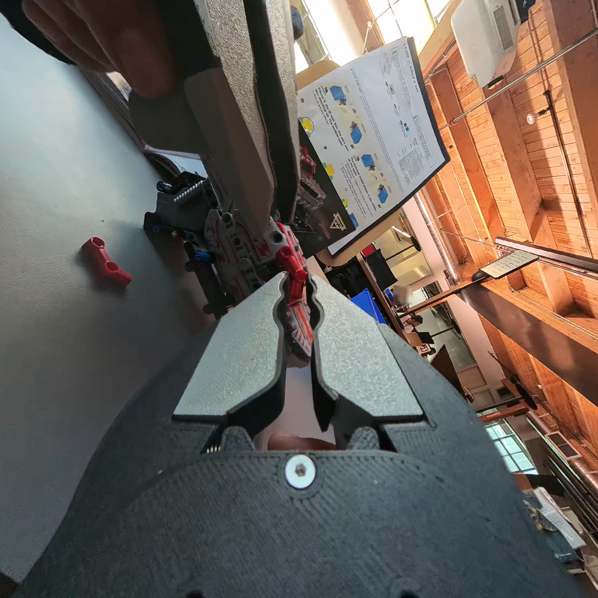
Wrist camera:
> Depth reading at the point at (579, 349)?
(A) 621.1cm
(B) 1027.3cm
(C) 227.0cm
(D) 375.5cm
D
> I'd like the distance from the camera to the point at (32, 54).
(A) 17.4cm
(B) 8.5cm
A
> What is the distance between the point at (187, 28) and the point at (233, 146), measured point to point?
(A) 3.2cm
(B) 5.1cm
A
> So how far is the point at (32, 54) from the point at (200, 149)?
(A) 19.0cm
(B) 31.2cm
A
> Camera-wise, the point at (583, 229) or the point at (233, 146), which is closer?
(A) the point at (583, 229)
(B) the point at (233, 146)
B
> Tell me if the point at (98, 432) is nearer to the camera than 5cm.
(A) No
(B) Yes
A
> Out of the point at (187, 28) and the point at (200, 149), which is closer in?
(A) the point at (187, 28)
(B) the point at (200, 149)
A
